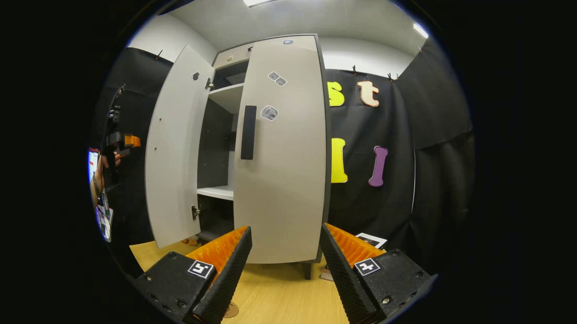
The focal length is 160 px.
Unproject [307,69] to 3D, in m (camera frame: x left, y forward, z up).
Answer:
(-0.063, 0.387, 0.329)

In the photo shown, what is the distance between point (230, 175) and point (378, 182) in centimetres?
89.8

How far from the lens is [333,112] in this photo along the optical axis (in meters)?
0.900

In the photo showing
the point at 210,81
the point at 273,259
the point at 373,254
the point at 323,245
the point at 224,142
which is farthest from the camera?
the point at 224,142

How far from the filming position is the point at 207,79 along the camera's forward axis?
0.509 metres

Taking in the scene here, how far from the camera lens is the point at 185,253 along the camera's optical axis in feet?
1.331

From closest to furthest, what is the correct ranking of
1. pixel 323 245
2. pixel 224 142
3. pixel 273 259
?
pixel 323 245, pixel 273 259, pixel 224 142

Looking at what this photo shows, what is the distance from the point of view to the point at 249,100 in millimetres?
355

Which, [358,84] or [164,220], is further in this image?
[358,84]

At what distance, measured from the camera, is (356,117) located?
87.4 cm

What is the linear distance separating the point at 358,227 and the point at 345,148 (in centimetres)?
59.3

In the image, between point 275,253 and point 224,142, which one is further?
point 224,142

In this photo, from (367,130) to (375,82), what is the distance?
502 mm

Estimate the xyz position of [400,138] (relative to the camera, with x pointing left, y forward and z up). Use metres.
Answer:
(-0.766, 0.818, 0.201)

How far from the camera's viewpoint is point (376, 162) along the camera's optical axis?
2.791 feet

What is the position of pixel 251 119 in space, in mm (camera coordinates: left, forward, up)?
(84, 339, 115)

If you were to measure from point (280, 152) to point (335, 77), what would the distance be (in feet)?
3.054

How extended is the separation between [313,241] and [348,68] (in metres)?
1.274

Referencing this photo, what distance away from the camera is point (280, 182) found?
1.162ft

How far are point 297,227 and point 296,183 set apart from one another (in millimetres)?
127

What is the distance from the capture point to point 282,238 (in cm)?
34.4

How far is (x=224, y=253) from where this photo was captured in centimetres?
8.8

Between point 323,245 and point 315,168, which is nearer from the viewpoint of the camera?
point 323,245
